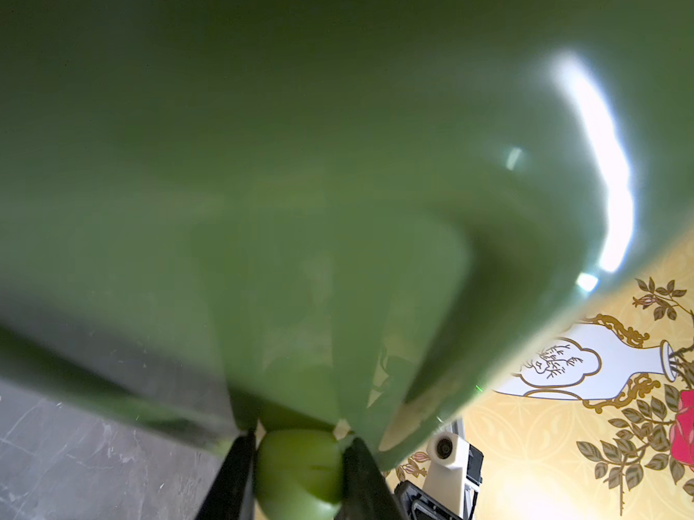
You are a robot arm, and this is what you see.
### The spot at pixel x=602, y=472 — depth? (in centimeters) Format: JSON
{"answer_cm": 67.2}

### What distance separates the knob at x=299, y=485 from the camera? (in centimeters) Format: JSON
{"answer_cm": 7.8}

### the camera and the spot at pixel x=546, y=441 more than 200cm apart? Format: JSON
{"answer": false}

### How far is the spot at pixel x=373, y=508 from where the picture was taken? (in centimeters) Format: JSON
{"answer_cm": 6.9}

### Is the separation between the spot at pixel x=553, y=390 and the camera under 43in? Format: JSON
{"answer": true}

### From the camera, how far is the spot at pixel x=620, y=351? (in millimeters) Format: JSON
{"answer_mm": 707}

